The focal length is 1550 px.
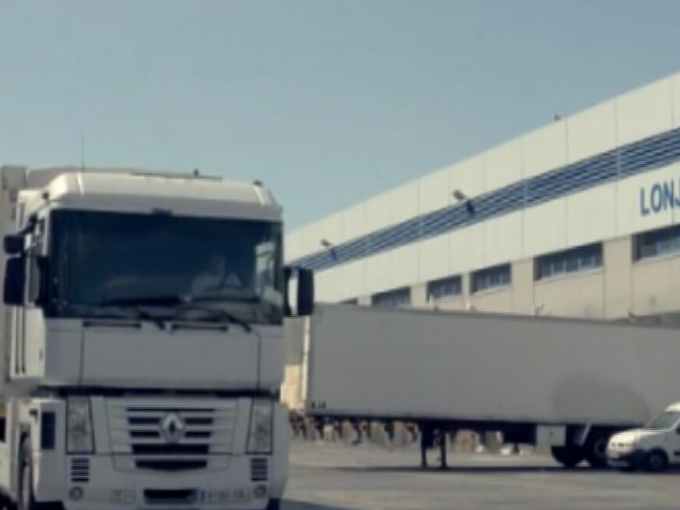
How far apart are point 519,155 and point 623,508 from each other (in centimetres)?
4033

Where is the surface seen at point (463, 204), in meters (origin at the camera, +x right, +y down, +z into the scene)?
(5.47, -2.26, 68.79)

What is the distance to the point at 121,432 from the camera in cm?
1639

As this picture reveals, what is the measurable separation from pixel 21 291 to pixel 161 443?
227 centimetres

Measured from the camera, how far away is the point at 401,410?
39.2 metres

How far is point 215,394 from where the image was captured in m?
16.9

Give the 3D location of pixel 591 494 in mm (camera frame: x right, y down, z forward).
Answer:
(4560, 4367, 27981)

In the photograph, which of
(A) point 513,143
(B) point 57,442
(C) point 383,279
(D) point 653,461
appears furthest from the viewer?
(C) point 383,279

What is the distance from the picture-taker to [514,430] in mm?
40785

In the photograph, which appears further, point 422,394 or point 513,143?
point 513,143

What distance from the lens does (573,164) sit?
2305 inches

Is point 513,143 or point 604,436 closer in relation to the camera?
point 604,436

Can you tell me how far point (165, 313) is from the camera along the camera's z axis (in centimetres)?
1656

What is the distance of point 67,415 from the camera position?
16263 millimetres

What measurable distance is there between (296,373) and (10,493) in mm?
21895

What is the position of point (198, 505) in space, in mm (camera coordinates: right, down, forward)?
(-1486, 2655, 16610)

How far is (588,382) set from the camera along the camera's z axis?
1607 inches

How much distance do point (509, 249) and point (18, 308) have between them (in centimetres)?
4683

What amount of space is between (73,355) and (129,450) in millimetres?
1158

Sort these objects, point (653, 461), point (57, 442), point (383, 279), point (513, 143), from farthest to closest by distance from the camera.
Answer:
point (383, 279) > point (513, 143) > point (653, 461) > point (57, 442)

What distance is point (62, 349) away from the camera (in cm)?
1622

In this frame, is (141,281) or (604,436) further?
(604,436)

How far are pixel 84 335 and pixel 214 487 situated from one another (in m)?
2.13
